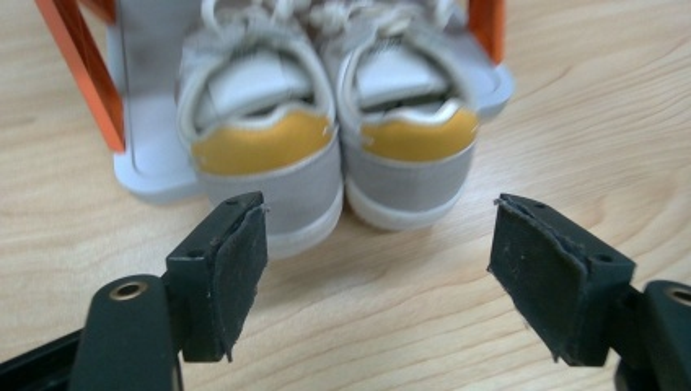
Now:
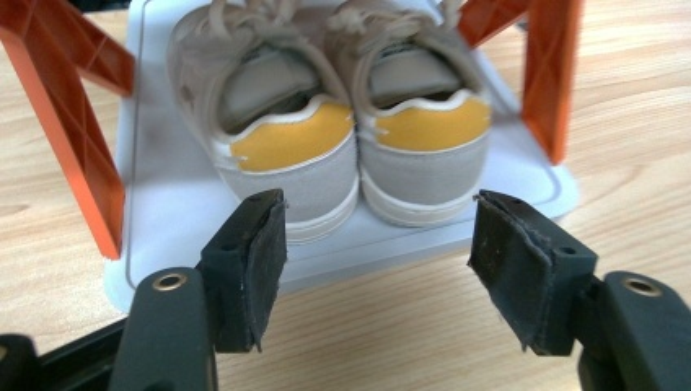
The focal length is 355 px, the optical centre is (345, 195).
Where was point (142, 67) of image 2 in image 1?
[121, 1]
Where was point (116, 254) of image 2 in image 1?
[122, 149]
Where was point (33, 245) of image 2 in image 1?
[45, 150]
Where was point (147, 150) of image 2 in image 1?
[138, 69]
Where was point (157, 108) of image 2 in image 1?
[142, 34]
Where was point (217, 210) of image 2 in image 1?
hidden
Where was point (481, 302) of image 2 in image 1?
hidden
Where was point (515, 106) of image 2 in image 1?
[463, 26]
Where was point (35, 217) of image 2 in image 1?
[42, 128]
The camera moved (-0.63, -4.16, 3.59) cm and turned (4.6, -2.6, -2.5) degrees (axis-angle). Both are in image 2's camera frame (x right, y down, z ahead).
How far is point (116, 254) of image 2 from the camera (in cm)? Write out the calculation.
Same point in image 1: (122, 149)
Lens distortion: small
With the camera's turn undone = (122, 149) rotated by (-4.6, 2.6, 2.5) degrees = (147, 170)
Shift in y = 170 - 254 = -84 px
Pixels from centre = 170 - 195 = -25 px
Depth = (focal length * move down - pixels from centre * move ahead) / shift = (355 * (-4.16) - (-25) * 3.59) / (-84) = (-1476.8 - (-89.75)) / (-84) = -1387.05 / (-84) = 16.5 cm
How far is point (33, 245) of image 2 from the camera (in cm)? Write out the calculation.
Same point in image 1: (45, 150)
Lens distortion: small
With the camera's turn undone = (45, 150) rotated by (-4.6, 2.6, 2.5) degrees = (75, 168)
Shift in y = 168 - 245 = -77 px
Pixels from centre = 168 - 195 = -27 px
Depth = (focal length * move down - pixels from centre * move ahead) / shift = (355 * (-4.16) - (-27) * 3.59) / (-77) = (-1476.8 - (-96.93)) / (-77) = -1379.87 / (-77) = 17.9 cm
